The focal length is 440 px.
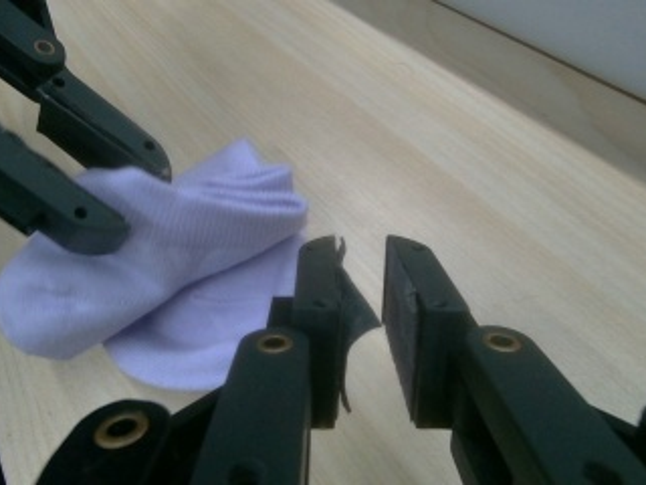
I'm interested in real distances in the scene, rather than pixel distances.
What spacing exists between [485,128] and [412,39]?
65 millimetres

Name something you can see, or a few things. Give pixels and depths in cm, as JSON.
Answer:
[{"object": "sock", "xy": [196, 243], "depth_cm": 14.0}]

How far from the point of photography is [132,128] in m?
0.130

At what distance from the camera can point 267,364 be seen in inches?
2.37

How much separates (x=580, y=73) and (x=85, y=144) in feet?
0.617

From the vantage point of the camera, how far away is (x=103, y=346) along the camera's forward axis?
6.20 inches

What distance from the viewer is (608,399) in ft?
0.413

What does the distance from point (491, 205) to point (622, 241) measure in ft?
0.142

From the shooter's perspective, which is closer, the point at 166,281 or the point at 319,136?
the point at 166,281

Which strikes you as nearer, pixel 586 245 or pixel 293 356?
pixel 293 356

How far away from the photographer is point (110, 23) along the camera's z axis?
270 millimetres

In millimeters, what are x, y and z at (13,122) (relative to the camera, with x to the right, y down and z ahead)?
(-173, -67, 242)

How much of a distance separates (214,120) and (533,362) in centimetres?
18.7

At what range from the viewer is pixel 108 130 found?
125 millimetres

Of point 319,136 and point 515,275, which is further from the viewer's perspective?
point 319,136

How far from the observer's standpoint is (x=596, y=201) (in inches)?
6.06

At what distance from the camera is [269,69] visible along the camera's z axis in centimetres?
22.1

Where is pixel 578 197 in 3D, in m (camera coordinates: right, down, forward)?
(0.091, -0.016, 0.156)
